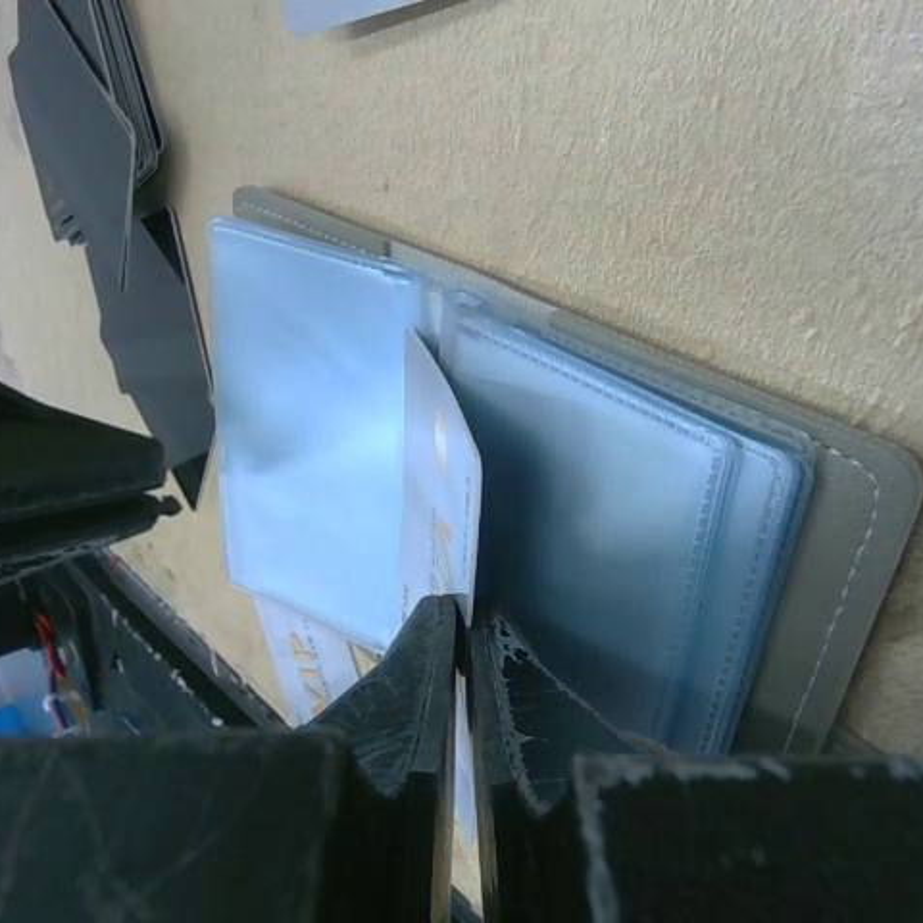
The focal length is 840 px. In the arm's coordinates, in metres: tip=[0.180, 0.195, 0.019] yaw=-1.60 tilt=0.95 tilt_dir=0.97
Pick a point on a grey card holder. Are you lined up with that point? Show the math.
Grey card holder: pixel (850, 537)
Where the gripper would land if it went straight down: (531, 593)
Error right in the image ≈ 0.058 m
Error up in the image ≈ 0.032 m
Image right, in the arm's axes = (cos(yaw), sin(yaw)) = (cos(-1.60), sin(-1.60)) = (-0.029, -1.000)
Image up, in the arm's axes = (-sin(yaw), cos(yaw)) = (1.000, -0.029)
Move = error right · image right + error up · image up = 0.058 · (-0.029, -1.000) + 0.032 · (1.000, -0.029) = (0.030, -0.059) m
New position = tip + move = (0.180, 0.195) + (0.030, -0.059) = (0.210, 0.136) m
Distance to move = √(0.030² + (-0.059)²) = 0.066 m
Lined up (within 0.02 m)? 0.066 ≥ 0.02, so no
